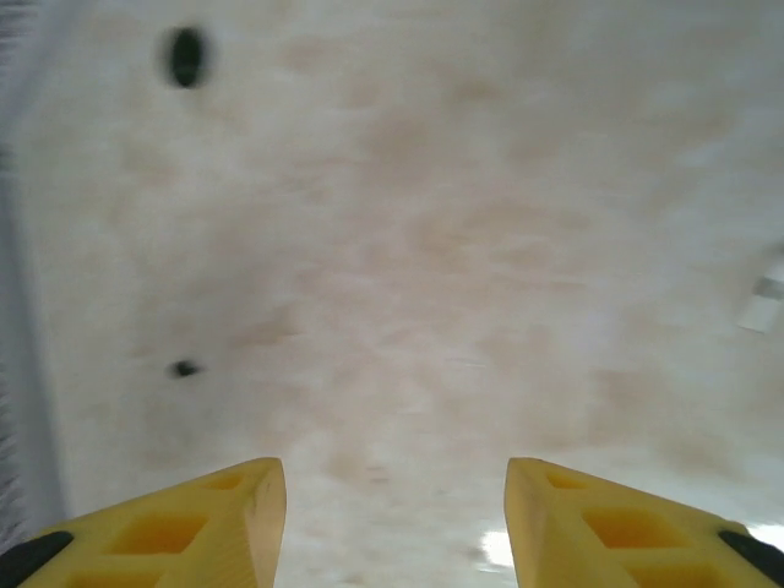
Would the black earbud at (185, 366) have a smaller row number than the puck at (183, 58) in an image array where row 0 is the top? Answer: no
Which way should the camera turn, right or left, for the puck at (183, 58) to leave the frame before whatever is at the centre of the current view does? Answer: right
